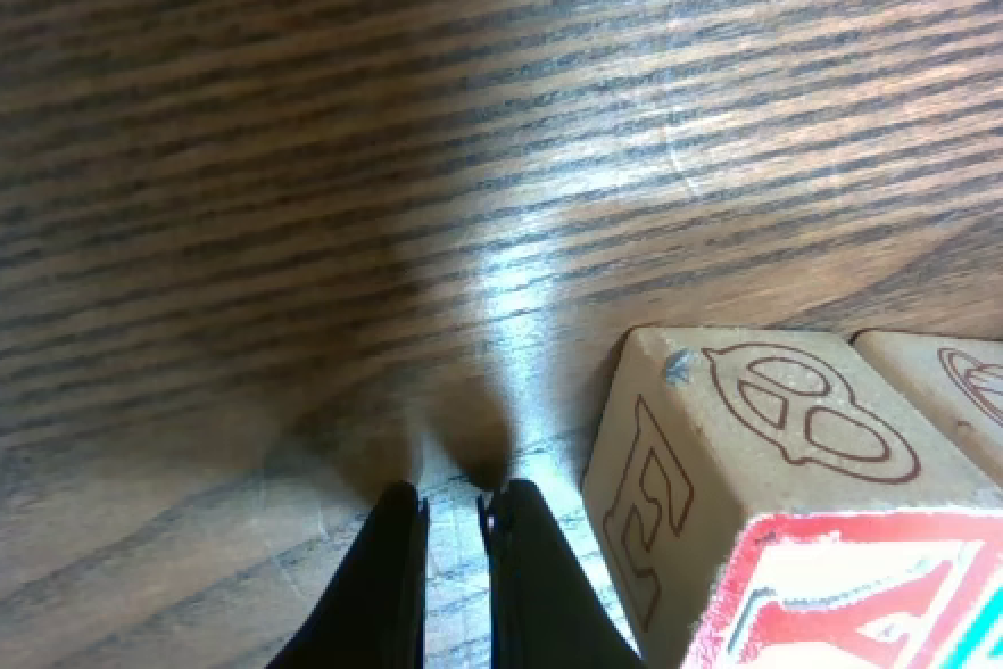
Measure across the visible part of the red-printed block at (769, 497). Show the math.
True size ~ 4.5 cm
Endpoints: (585, 497), (1001, 497)
Apparent size = 1001 - 585 = 416 px
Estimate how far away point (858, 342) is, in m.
0.10
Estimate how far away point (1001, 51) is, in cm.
7.9
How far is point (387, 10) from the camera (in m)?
0.07
